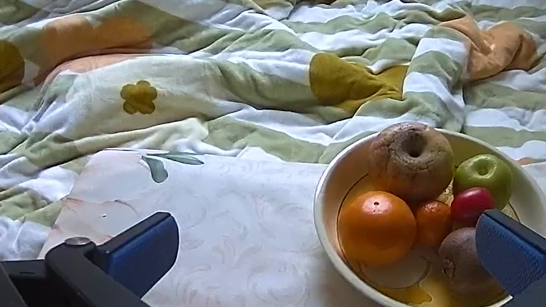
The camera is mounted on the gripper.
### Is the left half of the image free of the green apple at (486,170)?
yes

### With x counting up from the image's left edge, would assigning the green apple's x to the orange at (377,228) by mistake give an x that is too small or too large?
too large

